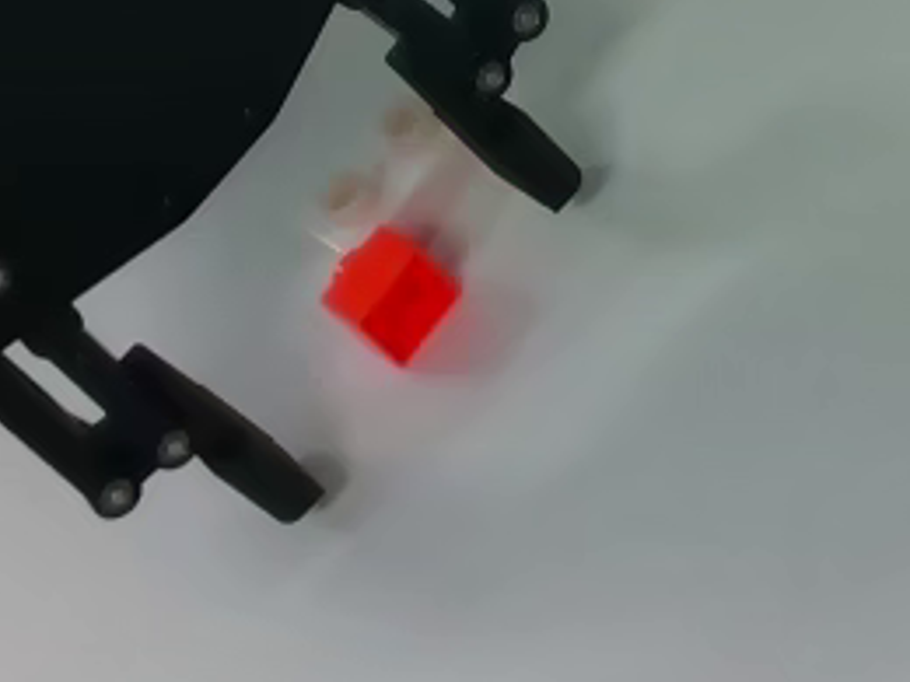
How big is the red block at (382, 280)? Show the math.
Real size: about 1.8 cm
Edges: (350, 255), (440, 328)
Size in pixels = sqrt((440 - 350)^2 + (328 - 255)^2) = 116 px
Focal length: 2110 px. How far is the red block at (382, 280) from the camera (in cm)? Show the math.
Distance = focal length * real size / size in pixels = 2110 * 1.8 / 116 = 32.7 cm
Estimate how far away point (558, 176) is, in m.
0.327
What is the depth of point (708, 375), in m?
0.309
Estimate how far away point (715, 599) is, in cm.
29.0
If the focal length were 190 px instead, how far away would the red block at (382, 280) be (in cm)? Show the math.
Distance = focal length * real size / size in pixels = 190 * 1.8 / 116 = 2.9 cm
